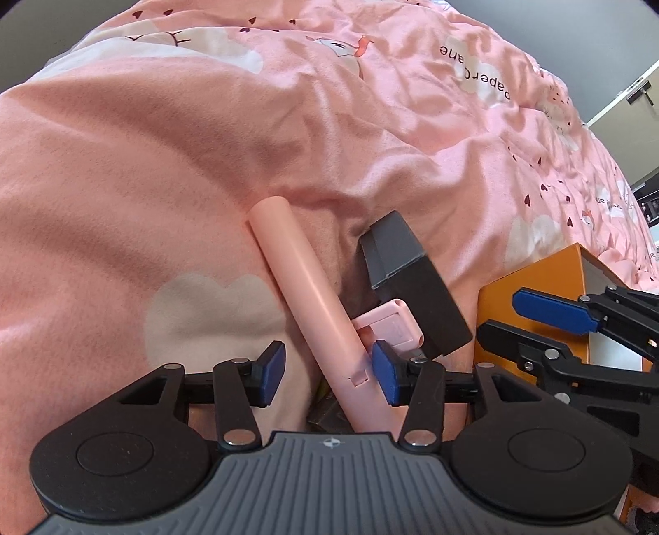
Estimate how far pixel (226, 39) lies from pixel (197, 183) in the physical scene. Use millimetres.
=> Straight line: 160 mm.
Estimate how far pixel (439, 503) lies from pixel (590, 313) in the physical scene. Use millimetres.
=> ~153 mm
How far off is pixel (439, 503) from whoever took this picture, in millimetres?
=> Roughly 41 mm.
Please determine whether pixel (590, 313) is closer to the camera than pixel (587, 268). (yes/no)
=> Yes
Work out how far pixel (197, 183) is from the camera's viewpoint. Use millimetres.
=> Pixel (197, 183) sits about 151 mm away.
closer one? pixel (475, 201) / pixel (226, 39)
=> Pixel (226, 39) is closest.
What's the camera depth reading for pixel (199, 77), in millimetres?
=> Roughly 135 mm from the viewpoint.
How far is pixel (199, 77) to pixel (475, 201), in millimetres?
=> Just about 259 mm.
